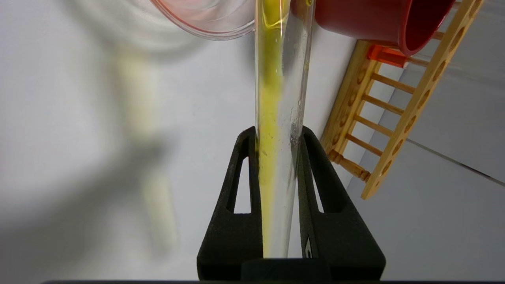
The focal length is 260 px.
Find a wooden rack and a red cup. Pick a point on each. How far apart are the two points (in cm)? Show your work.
Wooden rack: pixel (361, 74), depth ≈ 31.0 cm
Red cup: pixel (393, 23), depth ≈ 13.6 cm
Offset across the image ≈ 5.9 cm
Depth offset = 31.0 − 13.6 = 17.4 cm
Distance = √(offset across the image² + depth offset²) = √(5.9² + 17.4²) = 18.4 cm
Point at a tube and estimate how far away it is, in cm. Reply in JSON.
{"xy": [281, 96], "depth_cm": 14.6}
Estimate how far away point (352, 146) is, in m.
0.46
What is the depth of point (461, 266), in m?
0.45
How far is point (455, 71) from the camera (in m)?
0.40
